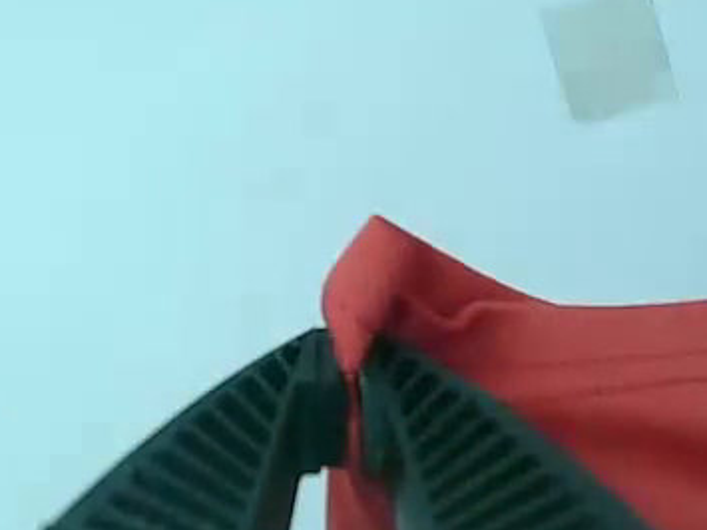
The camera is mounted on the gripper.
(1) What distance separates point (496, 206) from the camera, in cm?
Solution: 49.5 cm
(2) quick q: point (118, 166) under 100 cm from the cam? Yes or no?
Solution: yes
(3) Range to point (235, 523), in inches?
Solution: 3.8 in
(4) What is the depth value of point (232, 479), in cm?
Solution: 10.1 cm
